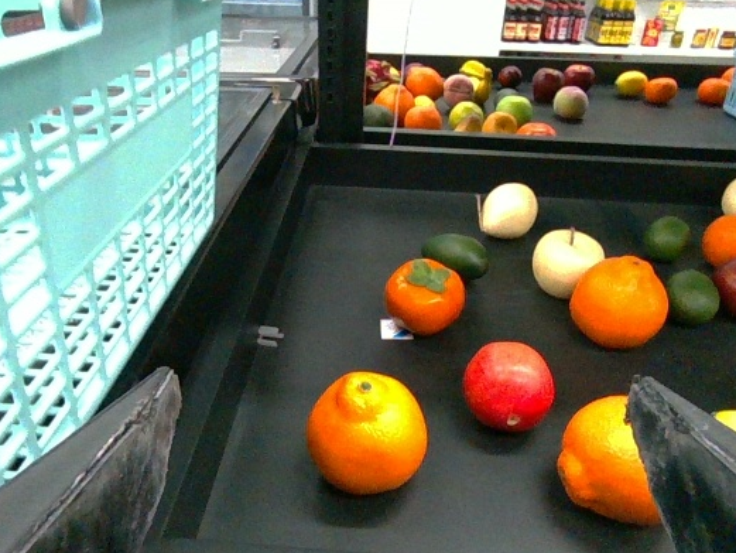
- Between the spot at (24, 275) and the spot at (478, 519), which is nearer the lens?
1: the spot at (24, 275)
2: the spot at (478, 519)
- 1
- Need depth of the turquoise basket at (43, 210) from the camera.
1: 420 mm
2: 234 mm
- 2
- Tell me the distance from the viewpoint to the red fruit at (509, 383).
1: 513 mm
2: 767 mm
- 1
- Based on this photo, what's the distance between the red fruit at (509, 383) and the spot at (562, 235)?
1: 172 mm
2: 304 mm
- 2
